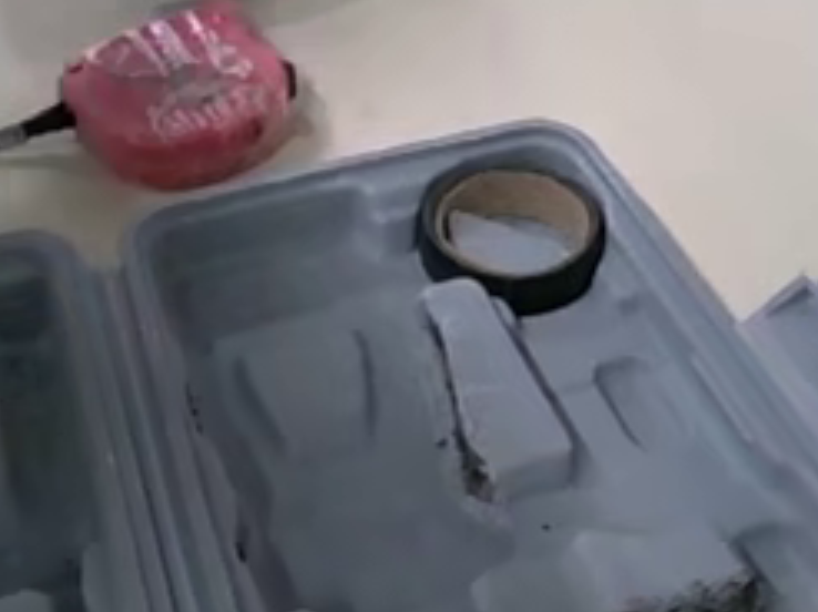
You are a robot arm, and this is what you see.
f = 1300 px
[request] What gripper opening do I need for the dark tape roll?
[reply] ~4.2 centimeters.
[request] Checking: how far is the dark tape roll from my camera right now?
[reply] ~31.6 centimeters.
